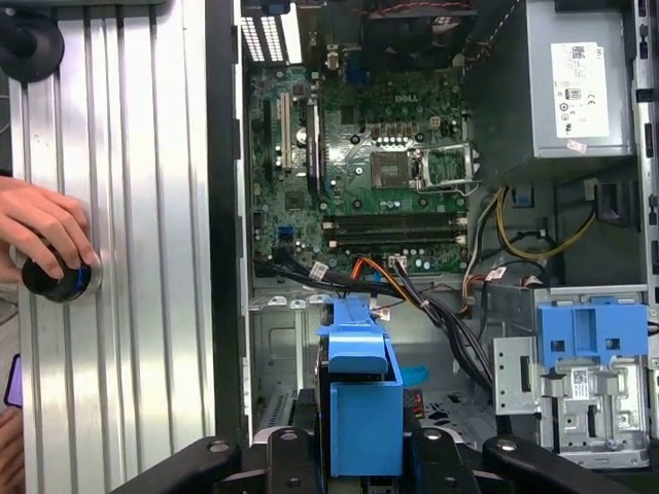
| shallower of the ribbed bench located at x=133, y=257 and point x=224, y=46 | point x=224, y=46 |
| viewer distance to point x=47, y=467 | 0.48 m |
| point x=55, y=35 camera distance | 0.48 m |
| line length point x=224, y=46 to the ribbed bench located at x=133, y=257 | 0.28 m |
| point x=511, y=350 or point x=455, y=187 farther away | point x=455, y=187 |
